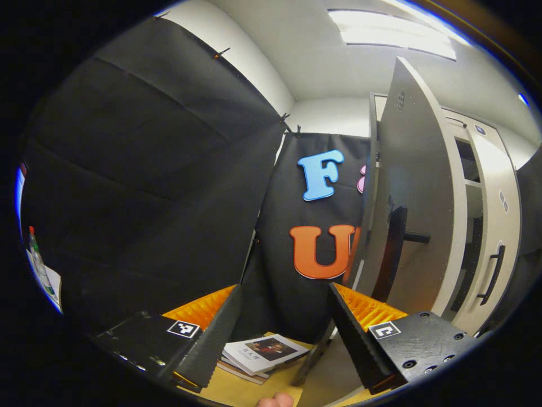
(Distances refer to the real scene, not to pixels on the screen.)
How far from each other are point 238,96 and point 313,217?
2.668 ft

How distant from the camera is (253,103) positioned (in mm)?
838

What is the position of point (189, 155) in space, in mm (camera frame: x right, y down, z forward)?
(-310, -205, 611)

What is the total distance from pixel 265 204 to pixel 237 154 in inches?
14.18

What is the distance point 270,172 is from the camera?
1.061 meters

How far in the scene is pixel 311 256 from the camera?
2.779ft

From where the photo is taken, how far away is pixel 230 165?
0.785 m

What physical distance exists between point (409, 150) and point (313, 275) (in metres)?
0.802

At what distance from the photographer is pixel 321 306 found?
72.4 cm

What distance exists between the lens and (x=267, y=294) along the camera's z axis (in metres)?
0.854

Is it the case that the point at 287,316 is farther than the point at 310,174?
No

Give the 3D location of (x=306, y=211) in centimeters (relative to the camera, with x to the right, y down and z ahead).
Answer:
(19.4, 4.7, 96.6)

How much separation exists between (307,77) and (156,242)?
237.1 centimetres

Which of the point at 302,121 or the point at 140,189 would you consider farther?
the point at 302,121

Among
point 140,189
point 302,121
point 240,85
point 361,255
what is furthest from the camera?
point 302,121

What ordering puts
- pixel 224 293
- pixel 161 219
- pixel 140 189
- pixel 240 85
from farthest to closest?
pixel 240 85 > pixel 161 219 > pixel 140 189 > pixel 224 293

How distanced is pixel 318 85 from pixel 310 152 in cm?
151.2

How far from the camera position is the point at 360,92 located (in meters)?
1.650

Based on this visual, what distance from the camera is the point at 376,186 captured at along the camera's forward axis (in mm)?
317

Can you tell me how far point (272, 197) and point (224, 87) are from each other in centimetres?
71.4

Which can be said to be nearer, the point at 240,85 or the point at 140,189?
the point at 140,189

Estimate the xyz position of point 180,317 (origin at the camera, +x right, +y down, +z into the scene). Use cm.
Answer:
(-5.6, 7.6, 7.7)

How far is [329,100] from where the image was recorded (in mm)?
1912
